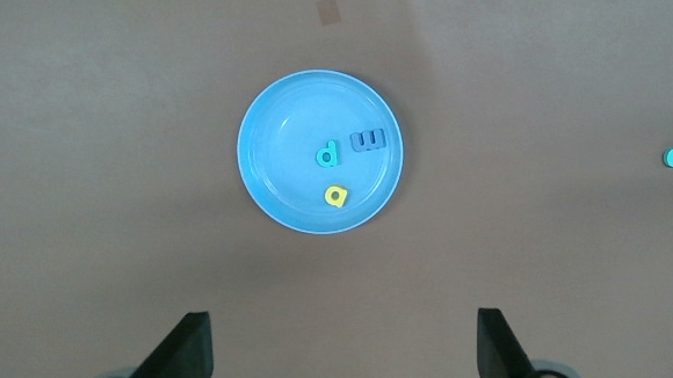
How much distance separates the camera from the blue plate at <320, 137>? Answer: approximately 55.1 centimeters
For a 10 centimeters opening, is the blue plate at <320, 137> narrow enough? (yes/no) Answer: no
